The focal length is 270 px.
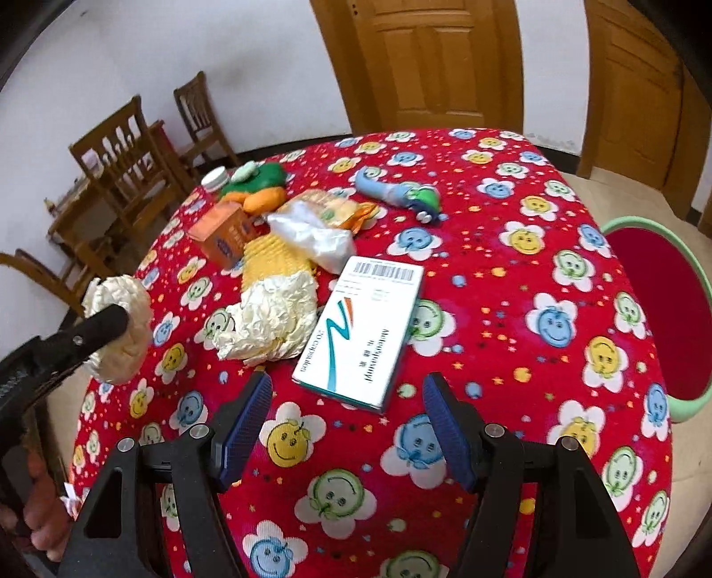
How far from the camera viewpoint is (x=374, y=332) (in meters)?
0.142

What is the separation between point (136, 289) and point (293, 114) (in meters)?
1.776

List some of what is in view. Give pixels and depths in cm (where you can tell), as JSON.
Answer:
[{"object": "orange carton", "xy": [222, 237], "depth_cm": 22.4}, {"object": "red smiley-flower tablecloth", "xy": [511, 311], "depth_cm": 14.9}, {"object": "clear plastic bag", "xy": [311, 237]}, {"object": "white capsule box", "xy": [365, 334], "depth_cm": 14.3}, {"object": "yellow waffle sponge", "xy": [273, 258], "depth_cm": 21.2}]

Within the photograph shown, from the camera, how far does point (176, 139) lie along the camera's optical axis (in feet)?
5.724

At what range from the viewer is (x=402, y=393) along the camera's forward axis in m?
0.140

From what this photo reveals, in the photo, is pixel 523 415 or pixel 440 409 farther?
pixel 523 415

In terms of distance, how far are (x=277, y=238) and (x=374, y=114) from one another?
1654 millimetres

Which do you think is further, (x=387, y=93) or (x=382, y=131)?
(x=382, y=131)

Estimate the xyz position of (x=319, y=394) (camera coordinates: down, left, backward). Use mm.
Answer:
(49, 17, -144)

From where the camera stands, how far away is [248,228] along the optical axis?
24.3cm

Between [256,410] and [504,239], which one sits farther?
[504,239]

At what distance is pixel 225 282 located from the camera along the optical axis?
23.3 cm

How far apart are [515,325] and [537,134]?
147.7cm

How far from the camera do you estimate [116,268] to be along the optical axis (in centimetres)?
122.9

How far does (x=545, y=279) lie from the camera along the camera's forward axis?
0.501ft

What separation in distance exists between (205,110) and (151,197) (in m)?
0.946

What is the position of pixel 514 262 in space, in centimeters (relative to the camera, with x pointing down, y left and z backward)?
(-2.9, -11.5, -16.7)

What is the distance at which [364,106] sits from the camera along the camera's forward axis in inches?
51.86
